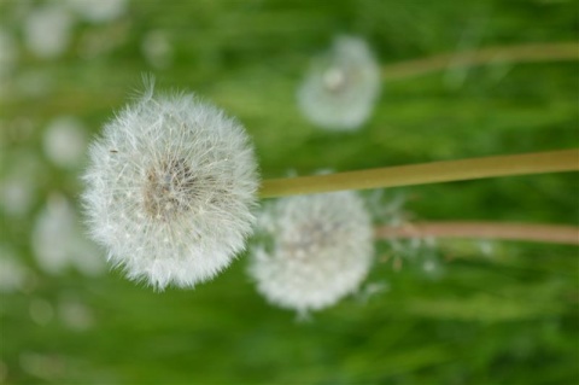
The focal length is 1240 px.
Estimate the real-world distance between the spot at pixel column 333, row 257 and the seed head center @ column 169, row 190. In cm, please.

That's roughly 9.6 centimetres.

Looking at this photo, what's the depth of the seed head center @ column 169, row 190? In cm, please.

About 28.3 centimetres from the camera.

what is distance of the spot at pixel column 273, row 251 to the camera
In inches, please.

Depth: 14.7 inches.

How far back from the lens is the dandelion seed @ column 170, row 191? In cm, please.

That's 28.3 centimetres.

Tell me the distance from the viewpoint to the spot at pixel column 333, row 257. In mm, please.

Depth: 368 millimetres.

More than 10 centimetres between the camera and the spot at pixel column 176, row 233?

yep

